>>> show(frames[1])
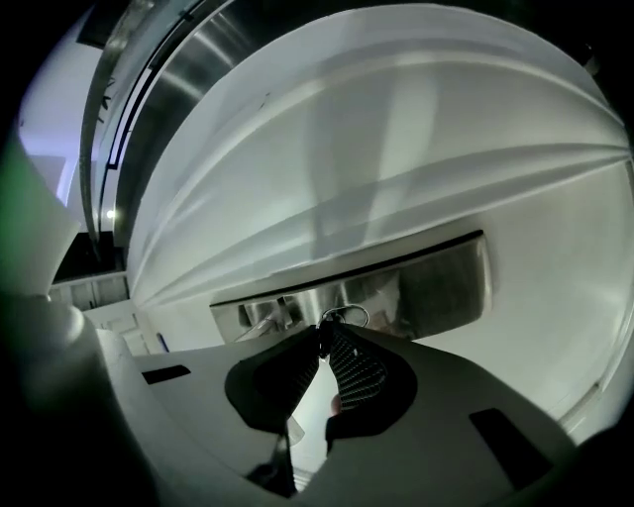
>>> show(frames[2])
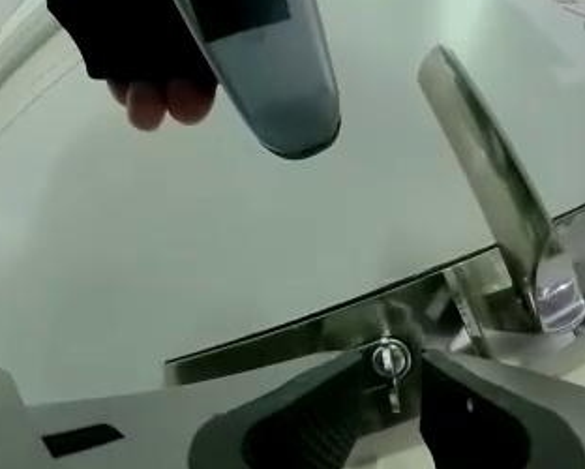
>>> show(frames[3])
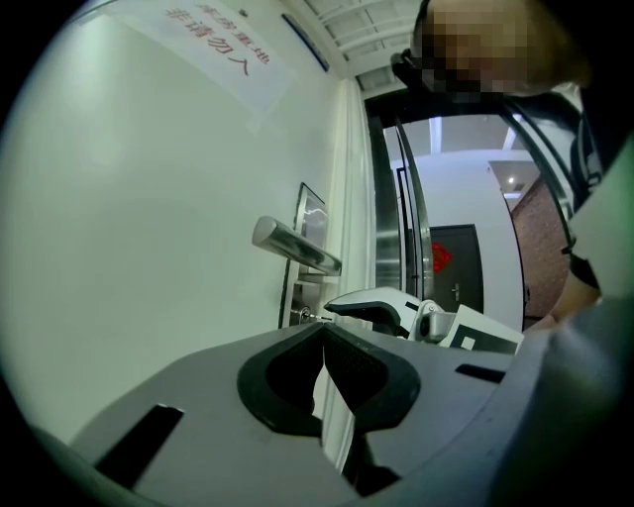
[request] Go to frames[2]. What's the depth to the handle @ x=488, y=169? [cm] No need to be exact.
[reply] about 9 cm
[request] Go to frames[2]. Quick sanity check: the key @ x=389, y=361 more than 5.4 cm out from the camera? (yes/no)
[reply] yes
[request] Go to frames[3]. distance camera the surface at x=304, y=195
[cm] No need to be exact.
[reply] about 23 cm
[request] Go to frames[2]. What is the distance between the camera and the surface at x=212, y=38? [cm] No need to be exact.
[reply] about 6 cm
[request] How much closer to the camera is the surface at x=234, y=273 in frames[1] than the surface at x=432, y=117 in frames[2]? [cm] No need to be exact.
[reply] 5 cm
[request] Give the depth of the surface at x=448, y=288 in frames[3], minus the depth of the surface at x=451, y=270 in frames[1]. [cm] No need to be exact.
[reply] 192 cm
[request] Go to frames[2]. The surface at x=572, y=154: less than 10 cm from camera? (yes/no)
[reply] no
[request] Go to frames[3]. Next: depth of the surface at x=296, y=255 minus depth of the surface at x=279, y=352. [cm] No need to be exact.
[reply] about 5 cm
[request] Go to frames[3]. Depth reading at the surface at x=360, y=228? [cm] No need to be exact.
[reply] about 31 cm
